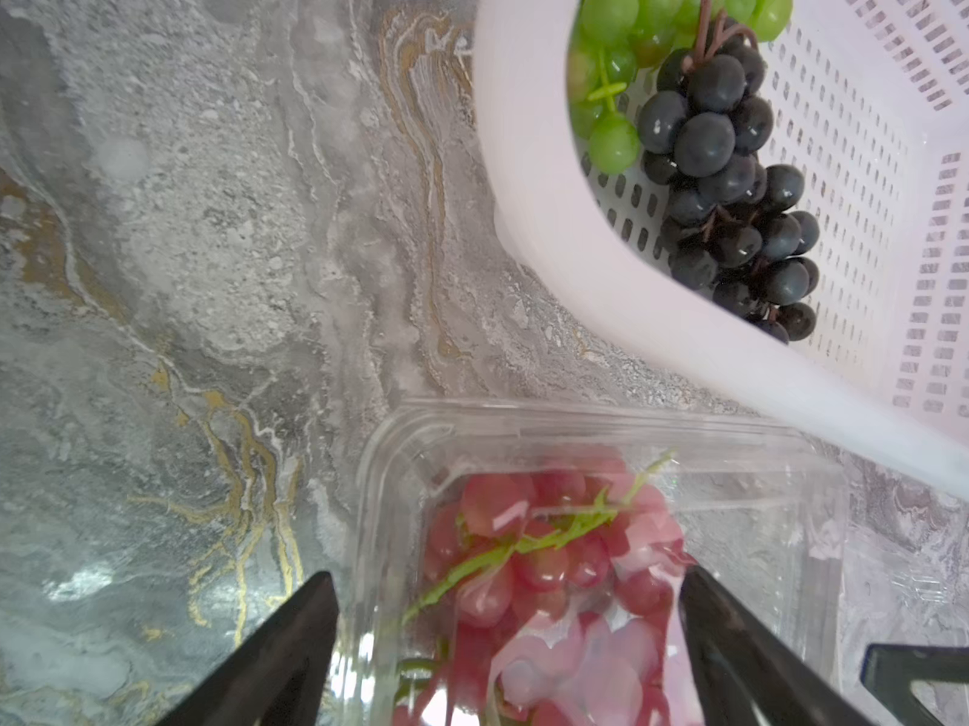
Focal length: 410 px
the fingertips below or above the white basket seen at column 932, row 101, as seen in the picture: below
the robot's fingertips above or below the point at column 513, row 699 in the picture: above
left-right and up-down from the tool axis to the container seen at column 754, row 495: 14.1cm right and 8.5cm down
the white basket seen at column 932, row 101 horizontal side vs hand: right
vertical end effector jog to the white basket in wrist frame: 10.6cm up
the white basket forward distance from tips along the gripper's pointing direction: 22.8cm
